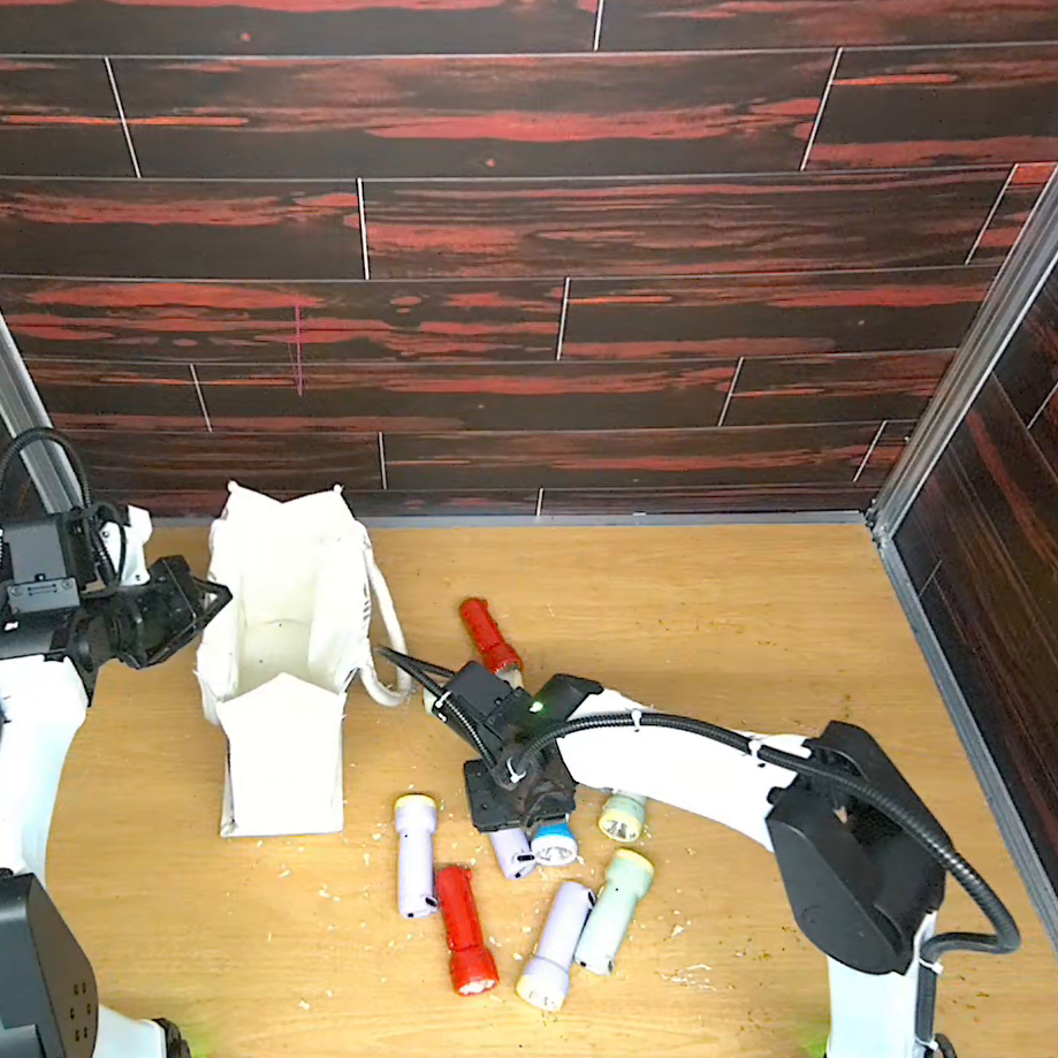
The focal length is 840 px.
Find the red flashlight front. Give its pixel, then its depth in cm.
(473, 968), 80.9 cm
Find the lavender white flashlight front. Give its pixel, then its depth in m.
(543, 980), 0.805 m
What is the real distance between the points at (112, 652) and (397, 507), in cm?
60.8
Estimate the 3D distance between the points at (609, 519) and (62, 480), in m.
0.778
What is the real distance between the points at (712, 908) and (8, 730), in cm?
69.0
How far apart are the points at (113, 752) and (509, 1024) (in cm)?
53.6
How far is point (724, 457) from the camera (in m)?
1.152
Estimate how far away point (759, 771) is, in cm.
52.7
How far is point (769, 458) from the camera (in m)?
1.162
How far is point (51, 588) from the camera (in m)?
0.635
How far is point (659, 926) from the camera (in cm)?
86.2
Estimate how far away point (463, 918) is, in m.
0.840
